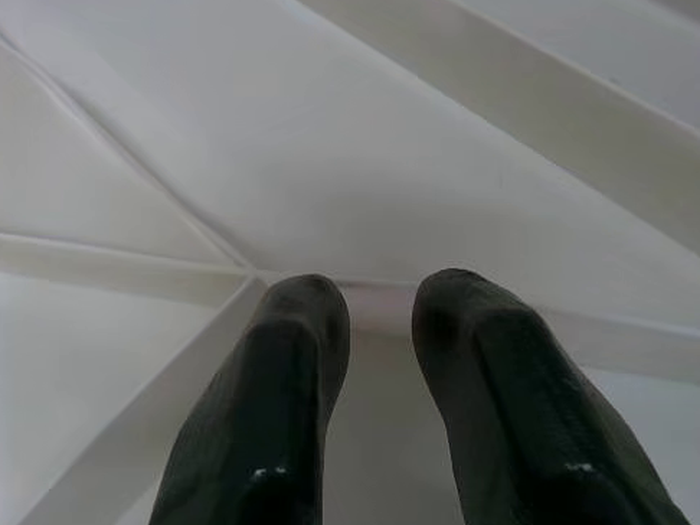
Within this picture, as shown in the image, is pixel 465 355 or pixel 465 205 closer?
pixel 465 355

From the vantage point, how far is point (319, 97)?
0.504 ft

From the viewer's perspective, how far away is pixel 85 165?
0.491ft

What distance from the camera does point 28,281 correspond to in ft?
0.459

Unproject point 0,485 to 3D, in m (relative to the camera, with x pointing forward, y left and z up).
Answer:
(0.121, 0.074, -0.047)

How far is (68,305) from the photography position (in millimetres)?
136

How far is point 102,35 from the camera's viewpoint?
16.5 cm

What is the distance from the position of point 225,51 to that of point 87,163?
4.9 centimetres

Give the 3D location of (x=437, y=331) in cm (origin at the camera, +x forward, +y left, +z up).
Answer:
(8.9, -1.3, -1.0)

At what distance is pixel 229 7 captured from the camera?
0.167 meters

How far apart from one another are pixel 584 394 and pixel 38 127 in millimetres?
152

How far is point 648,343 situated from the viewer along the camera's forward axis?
0.387 ft

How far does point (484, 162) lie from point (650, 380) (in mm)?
61

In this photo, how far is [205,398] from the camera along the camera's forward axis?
2.70 inches

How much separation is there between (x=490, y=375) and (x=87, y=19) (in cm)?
16.0

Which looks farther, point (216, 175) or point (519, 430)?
point (216, 175)

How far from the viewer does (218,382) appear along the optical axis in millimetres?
69

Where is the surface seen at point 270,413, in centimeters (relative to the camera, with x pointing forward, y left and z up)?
(6.2, 0.9, -1.6)

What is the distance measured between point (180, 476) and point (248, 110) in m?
0.112

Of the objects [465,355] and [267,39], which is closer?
[465,355]
